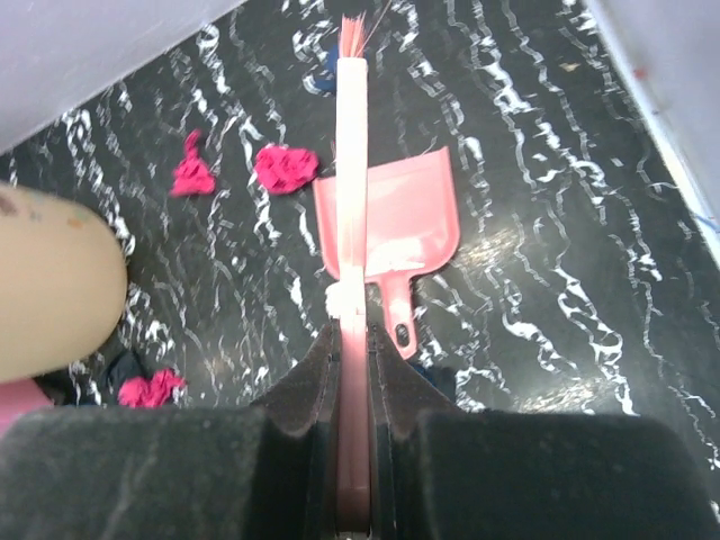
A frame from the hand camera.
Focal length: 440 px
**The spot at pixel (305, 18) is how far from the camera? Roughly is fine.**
500 mm

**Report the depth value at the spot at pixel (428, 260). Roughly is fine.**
452 mm

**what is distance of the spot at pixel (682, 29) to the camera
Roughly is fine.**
353 mm

